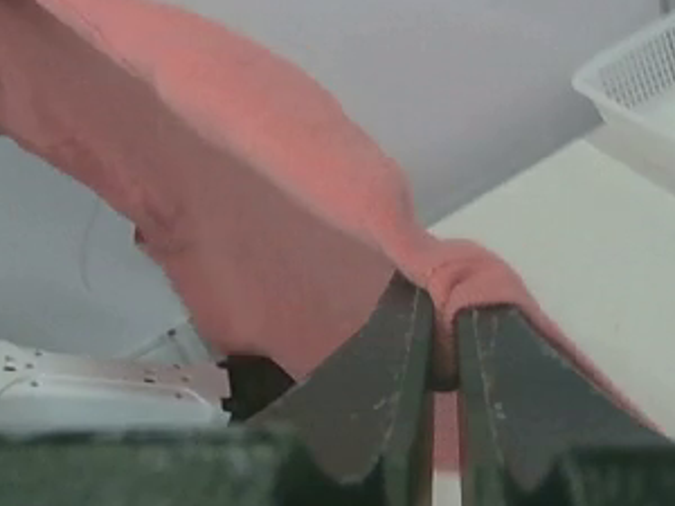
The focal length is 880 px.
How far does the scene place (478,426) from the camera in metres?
0.082

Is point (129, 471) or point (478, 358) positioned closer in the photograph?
point (129, 471)

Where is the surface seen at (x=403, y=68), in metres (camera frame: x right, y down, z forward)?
(0.081, -0.226, 1.045)

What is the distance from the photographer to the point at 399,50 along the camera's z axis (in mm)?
1029

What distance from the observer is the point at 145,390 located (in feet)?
2.381

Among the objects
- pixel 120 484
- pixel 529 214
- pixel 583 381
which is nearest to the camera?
pixel 120 484

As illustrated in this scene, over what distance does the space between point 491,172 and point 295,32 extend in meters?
0.370

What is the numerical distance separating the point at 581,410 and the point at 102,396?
66.8cm

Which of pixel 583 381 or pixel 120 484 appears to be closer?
pixel 120 484

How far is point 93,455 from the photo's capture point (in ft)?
0.115

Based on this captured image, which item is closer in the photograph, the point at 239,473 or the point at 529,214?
the point at 239,473

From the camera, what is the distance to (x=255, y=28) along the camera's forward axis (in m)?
0.941

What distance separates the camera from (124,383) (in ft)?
2.371

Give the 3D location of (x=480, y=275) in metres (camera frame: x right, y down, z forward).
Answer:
(0.021, 0.003, 0.126)

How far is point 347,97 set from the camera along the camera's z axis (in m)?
1.034

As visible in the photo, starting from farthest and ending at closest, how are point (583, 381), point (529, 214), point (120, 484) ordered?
point (529, 214) → point (583, 381) → point (120, 484)

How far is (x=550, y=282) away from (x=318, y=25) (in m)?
0.385

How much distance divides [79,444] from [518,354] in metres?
0.067

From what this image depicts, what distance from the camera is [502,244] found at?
3.354 feet

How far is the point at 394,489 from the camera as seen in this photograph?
63 mm

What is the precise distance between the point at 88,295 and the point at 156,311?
84 millimetres

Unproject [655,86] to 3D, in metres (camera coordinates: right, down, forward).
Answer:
(0.426, -0.223, 1.109)
